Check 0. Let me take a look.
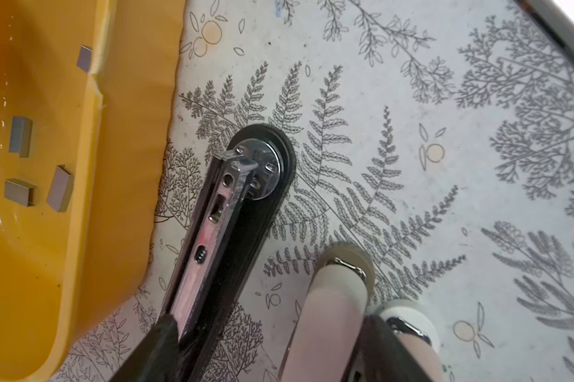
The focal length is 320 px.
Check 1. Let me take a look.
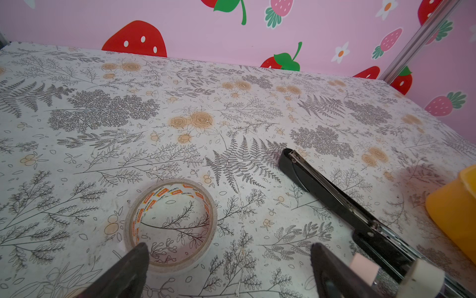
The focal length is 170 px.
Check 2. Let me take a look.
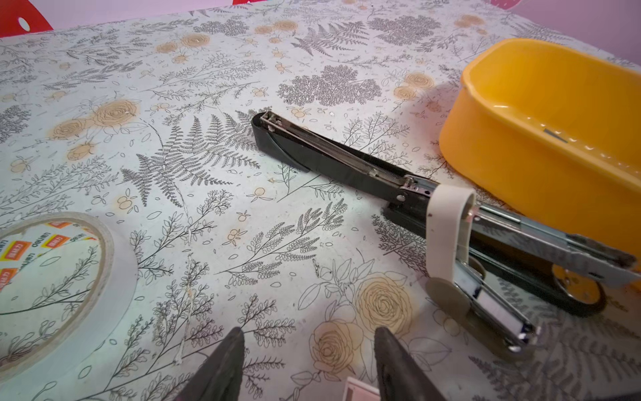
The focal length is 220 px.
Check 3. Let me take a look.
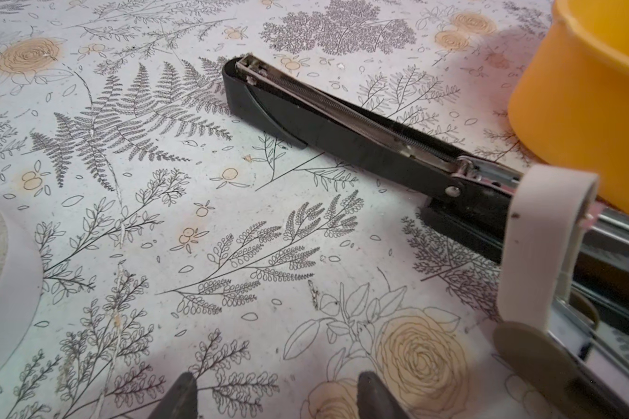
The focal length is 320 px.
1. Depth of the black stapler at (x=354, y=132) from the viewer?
16.4 cm
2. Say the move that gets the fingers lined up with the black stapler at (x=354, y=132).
right by 4.1 cm, up by 4.7 cm
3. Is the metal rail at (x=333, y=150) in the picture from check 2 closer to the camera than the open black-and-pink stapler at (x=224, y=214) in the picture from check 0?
nope
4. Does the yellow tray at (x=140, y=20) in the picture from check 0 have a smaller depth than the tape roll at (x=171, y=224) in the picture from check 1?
yep
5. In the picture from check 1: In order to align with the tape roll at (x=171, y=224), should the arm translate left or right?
left
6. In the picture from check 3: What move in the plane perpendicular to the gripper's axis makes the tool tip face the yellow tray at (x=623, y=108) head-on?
right by 16.0 cm, up by 6.1 cm
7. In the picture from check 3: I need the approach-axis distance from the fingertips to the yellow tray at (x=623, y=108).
8.6 cm
